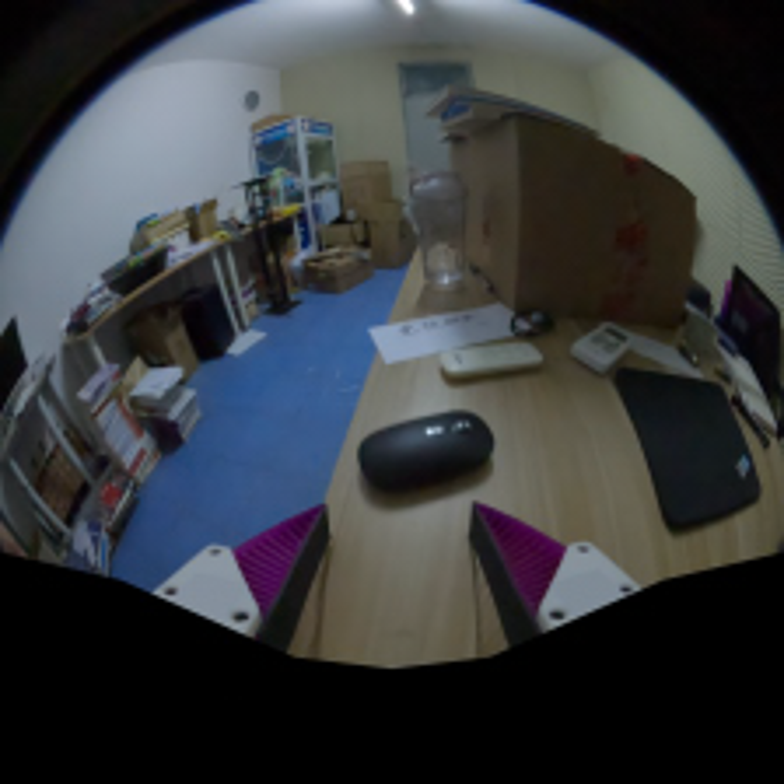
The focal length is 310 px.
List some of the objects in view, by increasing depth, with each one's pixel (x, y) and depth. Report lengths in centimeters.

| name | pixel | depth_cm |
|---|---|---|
| black computer mouse | [421, 453] | 21.2 |
| white power strip | [488, 358] | 31.6 |
| white calculator | [603, 344] | 32.0 |
| white paper sheet | [414, 337] | 38.6 |
| clear glass pitcher | [439, 197] | 39.7 |
| book stack | [173, 411] | 116.4 |
| large cardboard box | [159, 334] | 138.7 |
| black speaker | [204, 313] | 162.8 |
| large cardboard box | [341, 271] | 238.8 |
| large cardboard box | [362, 183] | 253.5 |
| large cardboard box | [393, 239] | 279.2 |

